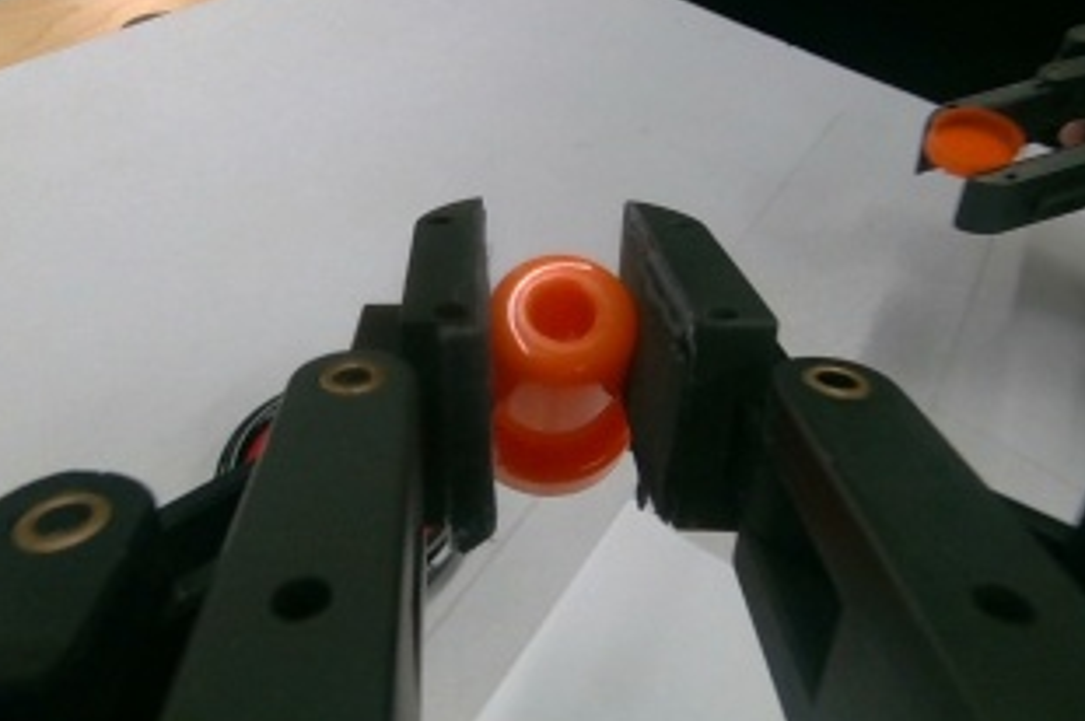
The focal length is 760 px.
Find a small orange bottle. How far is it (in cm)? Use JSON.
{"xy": [558, 302], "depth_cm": 10.2}
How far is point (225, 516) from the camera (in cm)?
7.4
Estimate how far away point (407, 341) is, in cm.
8.2
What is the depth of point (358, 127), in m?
0.34
